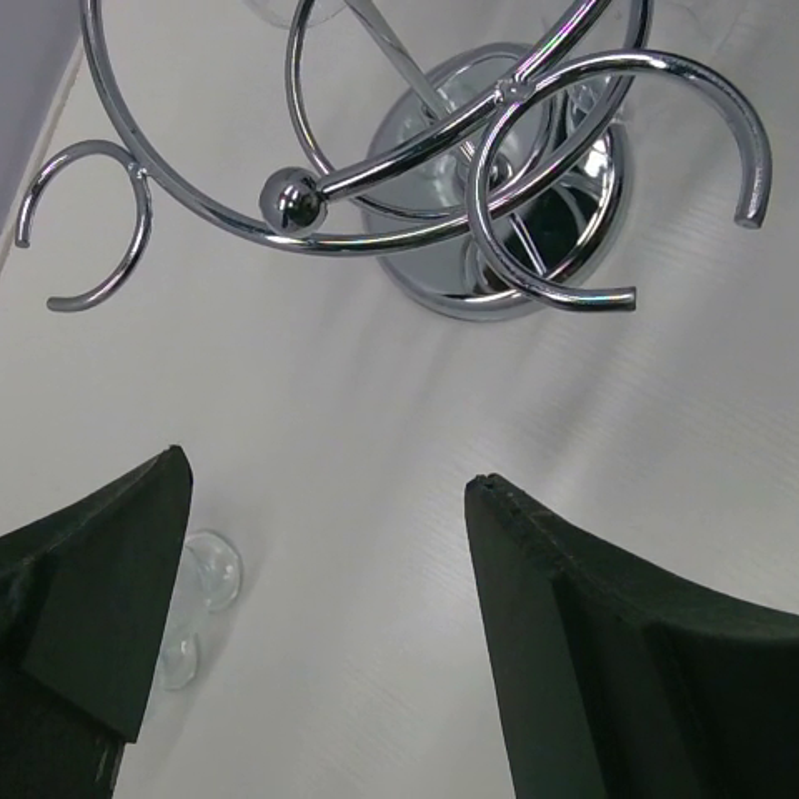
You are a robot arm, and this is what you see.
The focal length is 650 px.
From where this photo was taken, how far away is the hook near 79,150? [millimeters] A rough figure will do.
Roughly 182 millimetres
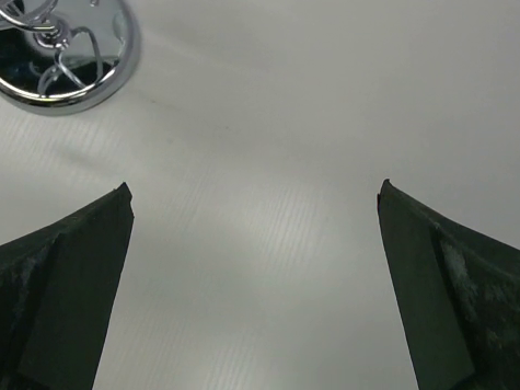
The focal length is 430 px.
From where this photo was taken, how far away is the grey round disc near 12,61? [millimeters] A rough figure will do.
Roughly 384 millimetres
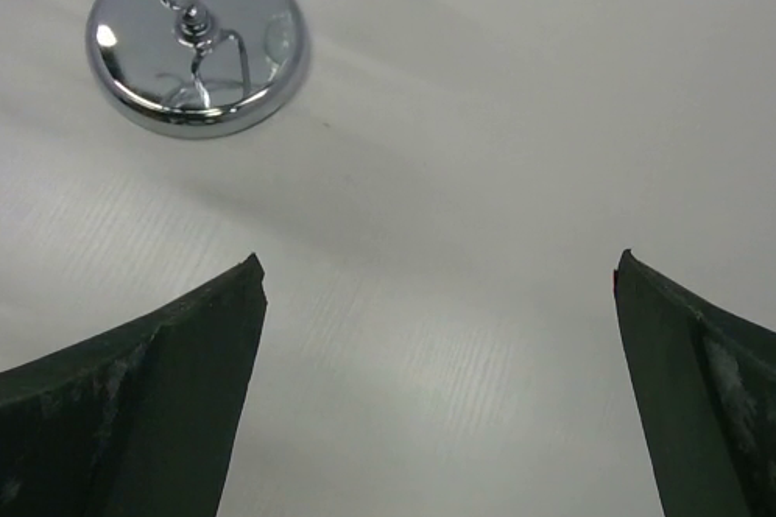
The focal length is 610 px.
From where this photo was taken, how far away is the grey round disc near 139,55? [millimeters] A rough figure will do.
Roughly 409 millimetres
